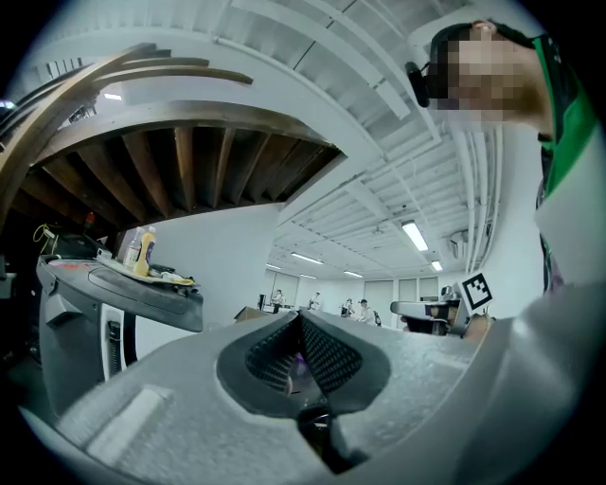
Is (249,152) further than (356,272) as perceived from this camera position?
No

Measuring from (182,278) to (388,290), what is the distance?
5.897 m

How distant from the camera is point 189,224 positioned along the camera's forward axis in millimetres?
1392

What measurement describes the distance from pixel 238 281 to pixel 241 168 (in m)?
1.311

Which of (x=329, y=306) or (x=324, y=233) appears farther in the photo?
(x=329, y=306)

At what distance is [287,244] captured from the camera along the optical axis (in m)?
4.197

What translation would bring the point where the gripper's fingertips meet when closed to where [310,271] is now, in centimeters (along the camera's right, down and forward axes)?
(30.2, 112.9, 508.8)

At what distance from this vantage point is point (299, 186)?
6.324 feet

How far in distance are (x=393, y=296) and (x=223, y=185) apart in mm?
5864

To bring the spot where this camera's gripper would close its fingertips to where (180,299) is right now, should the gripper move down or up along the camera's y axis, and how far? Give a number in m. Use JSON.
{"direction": "down", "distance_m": 0.187}

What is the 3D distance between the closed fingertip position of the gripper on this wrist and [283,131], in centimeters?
102.6

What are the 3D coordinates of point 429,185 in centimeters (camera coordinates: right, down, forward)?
(163.6, -69.9, 139.6)

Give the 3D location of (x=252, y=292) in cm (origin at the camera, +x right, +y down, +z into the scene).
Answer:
(-65.2, 69.6, 176.1)

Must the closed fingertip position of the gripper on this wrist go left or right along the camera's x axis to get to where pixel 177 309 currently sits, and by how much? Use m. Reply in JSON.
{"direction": "left", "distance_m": 0.457}

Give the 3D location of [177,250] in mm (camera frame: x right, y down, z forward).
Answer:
(-1372, 121, 1279)

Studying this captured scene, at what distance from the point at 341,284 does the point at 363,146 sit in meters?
5.068

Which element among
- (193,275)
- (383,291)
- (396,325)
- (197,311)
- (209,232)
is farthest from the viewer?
(383,291)

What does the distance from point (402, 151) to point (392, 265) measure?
4.340 meters

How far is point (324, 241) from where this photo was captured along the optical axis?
342.7 centimetres

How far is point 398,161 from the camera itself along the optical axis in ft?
3.288

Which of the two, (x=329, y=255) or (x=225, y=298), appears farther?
(x=329, y=255)

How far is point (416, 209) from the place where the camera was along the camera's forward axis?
6.199 ft

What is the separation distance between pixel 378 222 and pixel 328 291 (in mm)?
3787

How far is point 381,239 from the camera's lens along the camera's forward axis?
9.629 ft

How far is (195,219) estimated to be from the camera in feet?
4.715

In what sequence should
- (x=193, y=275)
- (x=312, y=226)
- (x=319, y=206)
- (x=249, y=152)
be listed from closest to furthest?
1. (x=249, y=152)
2. (x=193, y=275)
3. (x=319, y=206)
4. (x=312, y=226)

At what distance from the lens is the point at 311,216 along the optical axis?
2.694m
